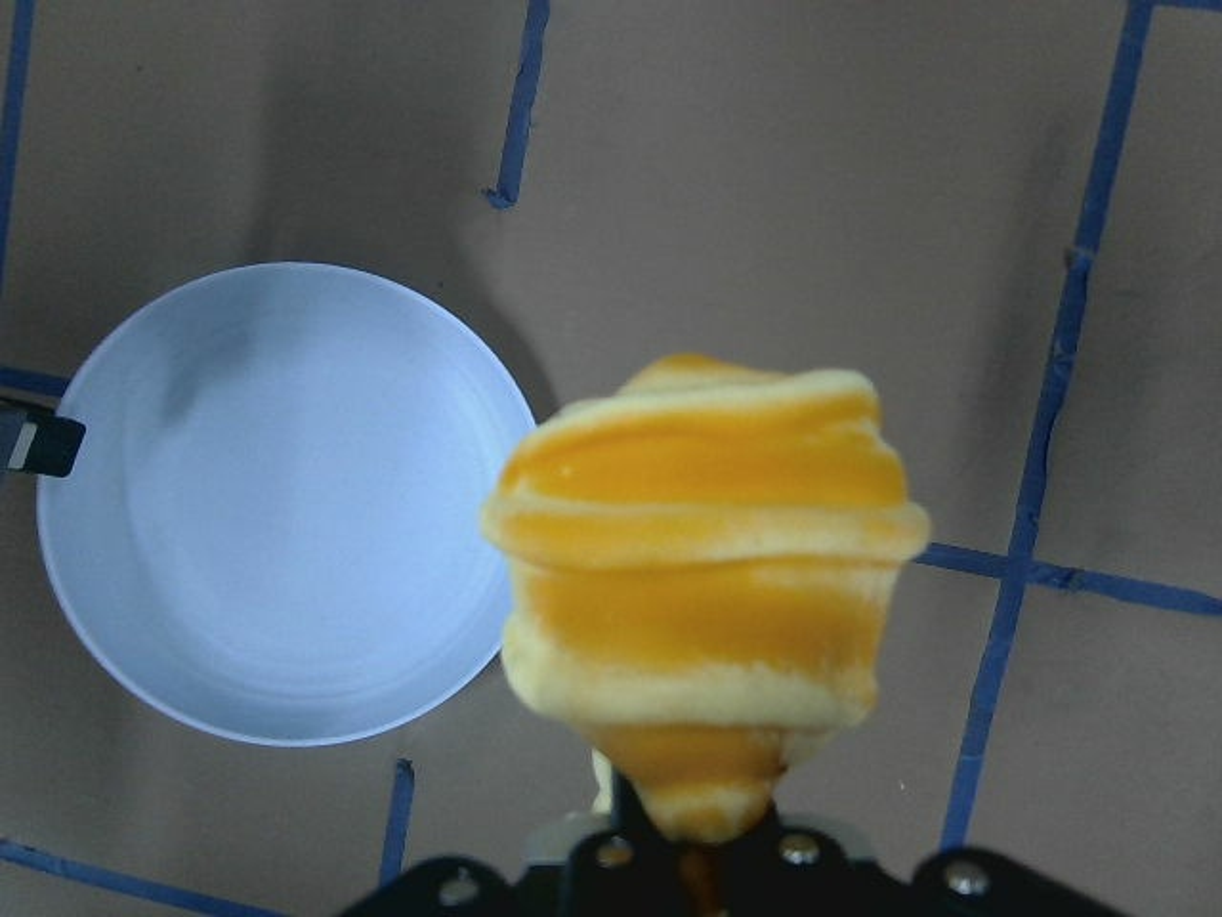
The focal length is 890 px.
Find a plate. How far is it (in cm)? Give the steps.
Location: (270, 558)
Edge pixels: (249, 740), (309, 264)
Apparent span = sqrt((309 - 249)^2 + (740 - 264)^2) = 480 px
Physical span: about 21.0 cm
Depth = focal length * physical span / apparent span = 890 * 21.0 / 480 = 38.9 cm
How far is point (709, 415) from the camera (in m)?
0.126
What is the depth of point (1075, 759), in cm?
37.8
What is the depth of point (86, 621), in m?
0.394
